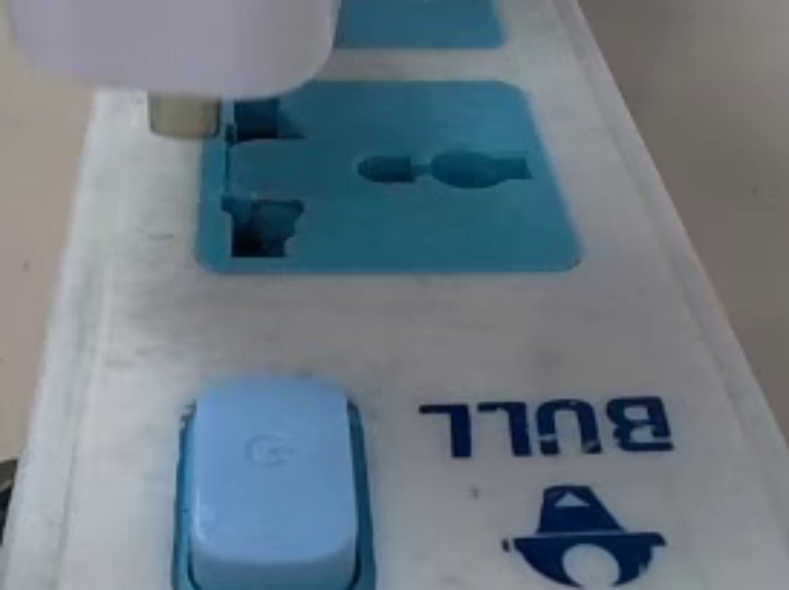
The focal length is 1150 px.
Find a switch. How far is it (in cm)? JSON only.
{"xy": [273, 490], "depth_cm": 7.0}
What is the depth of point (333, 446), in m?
0.072
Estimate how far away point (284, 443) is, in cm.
7.2
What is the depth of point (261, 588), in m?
0.067
